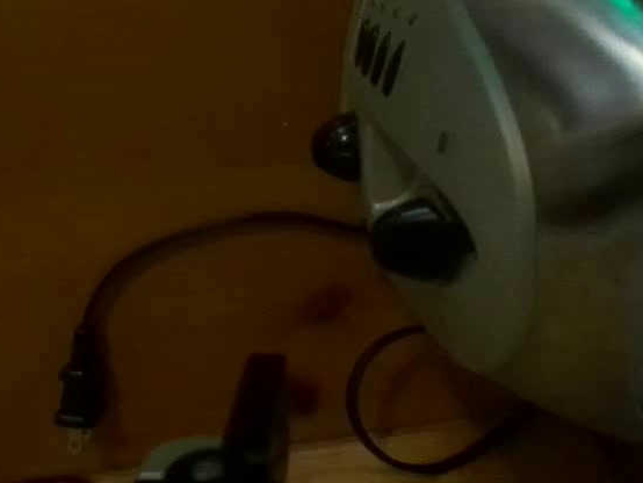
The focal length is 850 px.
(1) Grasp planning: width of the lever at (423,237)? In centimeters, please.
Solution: 2.5
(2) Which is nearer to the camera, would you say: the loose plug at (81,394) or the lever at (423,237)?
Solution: lever
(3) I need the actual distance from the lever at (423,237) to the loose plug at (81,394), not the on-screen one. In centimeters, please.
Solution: 23.2
